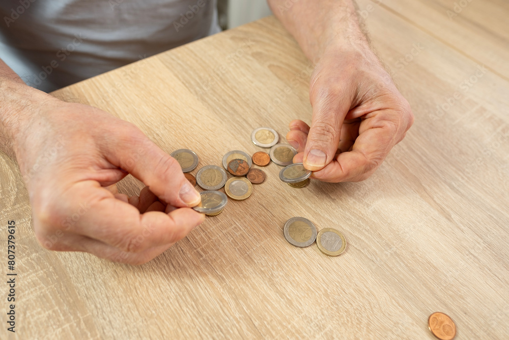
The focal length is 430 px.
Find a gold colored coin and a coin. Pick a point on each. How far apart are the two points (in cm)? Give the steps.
Gold colored coin: at (331, 242), depth ≈ 31.8 cm
Coin: at (211, 202), depth ≈ 30.9 cm
Difference across the image ≈ 9.3 cm
Depth difference = 31.8 - 30.9 = 0.9 cm
Total distance = sqrt(difference across the image^2 + depth difference^2) = sqrt(9.3^2 + 0.9^2) = 9.3 cm
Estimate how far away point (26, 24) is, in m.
0.450
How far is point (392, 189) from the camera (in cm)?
35.7
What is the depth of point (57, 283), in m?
0.286
